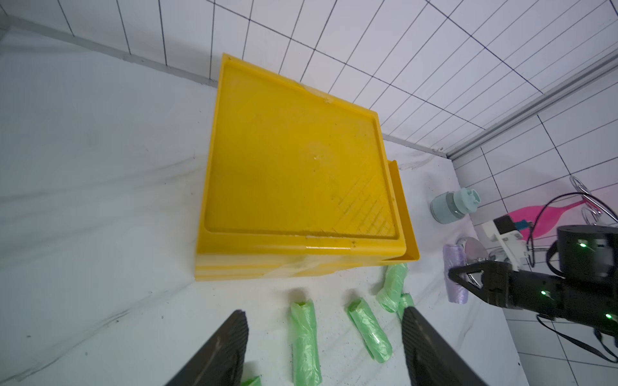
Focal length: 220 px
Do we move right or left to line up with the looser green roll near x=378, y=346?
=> right
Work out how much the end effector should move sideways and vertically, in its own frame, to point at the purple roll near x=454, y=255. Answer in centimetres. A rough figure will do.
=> right: 27 centimetres, down: 21 centimetres
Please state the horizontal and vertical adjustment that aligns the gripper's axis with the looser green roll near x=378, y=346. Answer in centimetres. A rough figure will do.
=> right: 11 centimetres, down: 32 centimetres
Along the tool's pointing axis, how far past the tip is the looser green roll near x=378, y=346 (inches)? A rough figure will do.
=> about 7 inches
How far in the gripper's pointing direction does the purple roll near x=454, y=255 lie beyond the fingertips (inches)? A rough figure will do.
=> about 11 inches
